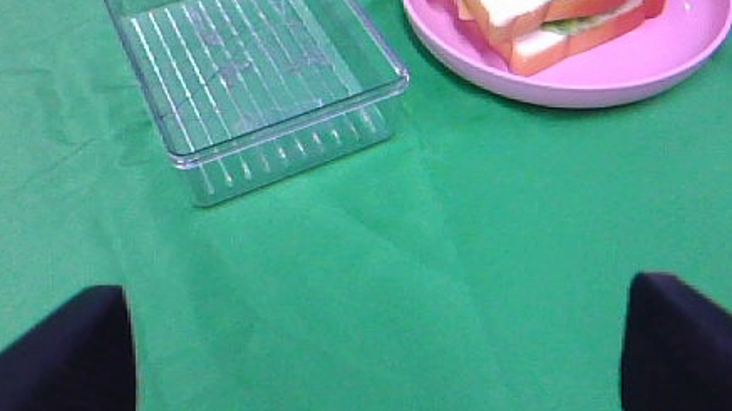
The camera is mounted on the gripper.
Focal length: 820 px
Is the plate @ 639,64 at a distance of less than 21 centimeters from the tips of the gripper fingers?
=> No.
